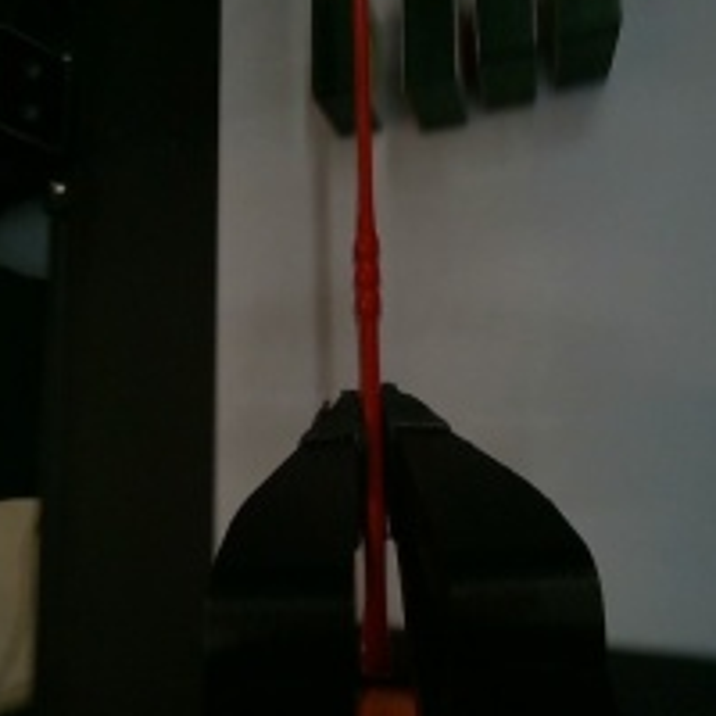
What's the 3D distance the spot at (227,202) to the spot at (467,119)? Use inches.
5.0 in

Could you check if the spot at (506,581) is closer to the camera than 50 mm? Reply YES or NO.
NO

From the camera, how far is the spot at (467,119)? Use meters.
0.238 m

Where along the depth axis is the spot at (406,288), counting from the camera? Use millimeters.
249 mm

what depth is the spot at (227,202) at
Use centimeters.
29.2 cm

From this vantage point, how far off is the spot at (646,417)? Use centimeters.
20.7 cm

